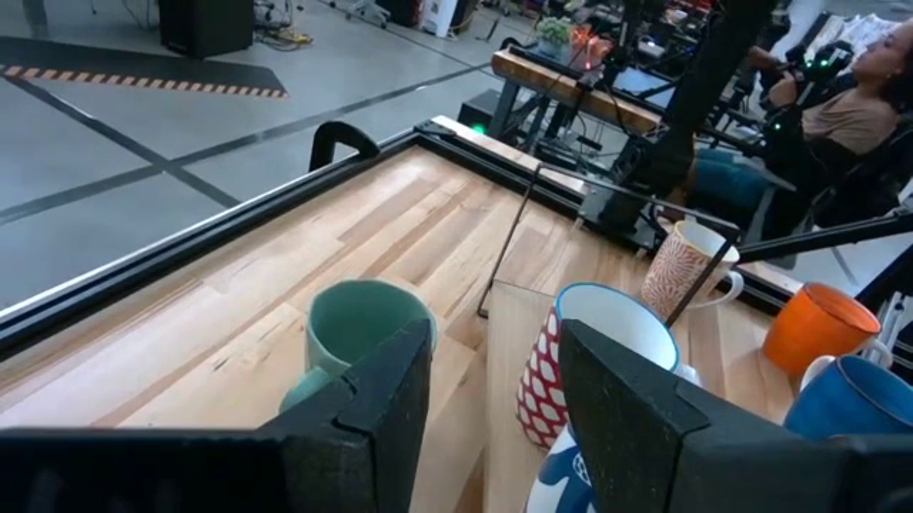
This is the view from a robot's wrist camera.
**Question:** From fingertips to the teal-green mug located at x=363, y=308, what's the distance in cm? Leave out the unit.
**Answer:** 25.8

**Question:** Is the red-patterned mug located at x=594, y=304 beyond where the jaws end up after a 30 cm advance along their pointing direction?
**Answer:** no

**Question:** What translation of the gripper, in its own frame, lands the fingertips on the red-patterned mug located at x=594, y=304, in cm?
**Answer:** right 8.2, then down 8.2, then forward 19.3

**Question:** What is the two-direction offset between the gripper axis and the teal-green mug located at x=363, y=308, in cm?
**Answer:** left 8.5, then down 10.0

